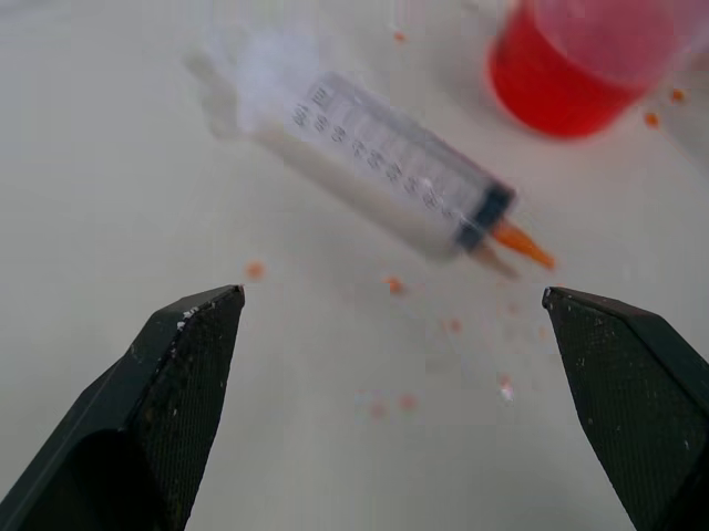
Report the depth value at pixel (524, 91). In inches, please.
9.0 in
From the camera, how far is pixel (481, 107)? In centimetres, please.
23.6 cm
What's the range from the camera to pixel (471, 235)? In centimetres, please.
20.0 cm
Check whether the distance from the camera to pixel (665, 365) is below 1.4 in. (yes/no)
No
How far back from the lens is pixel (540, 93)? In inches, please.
8.8 in
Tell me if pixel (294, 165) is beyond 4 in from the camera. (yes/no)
Yes
